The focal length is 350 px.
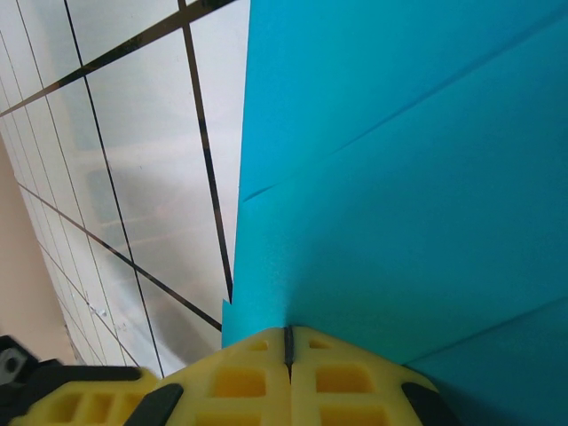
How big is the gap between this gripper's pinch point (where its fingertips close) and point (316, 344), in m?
0.015

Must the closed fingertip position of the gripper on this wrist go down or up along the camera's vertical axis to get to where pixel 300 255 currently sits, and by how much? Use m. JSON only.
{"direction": "up", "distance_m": 0.025}

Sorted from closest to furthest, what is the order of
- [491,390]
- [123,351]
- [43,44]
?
[491,390]
[43,44]
[123,351]

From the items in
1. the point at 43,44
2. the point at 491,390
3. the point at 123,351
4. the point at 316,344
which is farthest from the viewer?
the point at 123,351

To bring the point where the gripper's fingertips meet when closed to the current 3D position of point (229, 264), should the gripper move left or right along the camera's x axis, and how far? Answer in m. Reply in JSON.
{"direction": "left", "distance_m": 0.019}

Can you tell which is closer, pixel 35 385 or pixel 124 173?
pixel 35 385

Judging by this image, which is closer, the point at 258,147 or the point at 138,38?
the point at 258,147

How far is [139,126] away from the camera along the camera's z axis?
0.431 feet

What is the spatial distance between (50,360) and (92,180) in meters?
0.099

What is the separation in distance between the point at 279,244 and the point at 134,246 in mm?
121

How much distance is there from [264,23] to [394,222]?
0.047 metres

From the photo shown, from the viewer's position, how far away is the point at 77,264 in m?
0.341

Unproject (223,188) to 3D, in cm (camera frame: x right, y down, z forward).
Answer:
(-1.7, -0.8, 10.0)

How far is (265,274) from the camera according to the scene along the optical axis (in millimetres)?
96

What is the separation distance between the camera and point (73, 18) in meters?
0.151

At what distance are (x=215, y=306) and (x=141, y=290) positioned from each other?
0.088 meters

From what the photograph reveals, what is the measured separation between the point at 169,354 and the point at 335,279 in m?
0.151

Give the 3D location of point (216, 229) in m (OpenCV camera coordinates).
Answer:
(-0.021, 0.004, 0.109)

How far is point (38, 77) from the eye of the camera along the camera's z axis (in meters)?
0.233

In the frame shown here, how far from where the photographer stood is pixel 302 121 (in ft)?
0.231

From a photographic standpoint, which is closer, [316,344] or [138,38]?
[316,344]

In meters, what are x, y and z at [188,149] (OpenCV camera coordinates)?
(-0.029, -0.021, 0.108)

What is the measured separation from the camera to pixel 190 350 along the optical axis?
16.3 cm

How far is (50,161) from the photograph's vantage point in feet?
0.961

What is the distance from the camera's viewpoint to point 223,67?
8.4cm

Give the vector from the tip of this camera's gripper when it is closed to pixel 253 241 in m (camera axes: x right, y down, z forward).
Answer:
(-0.010, -0.028, 0.003)
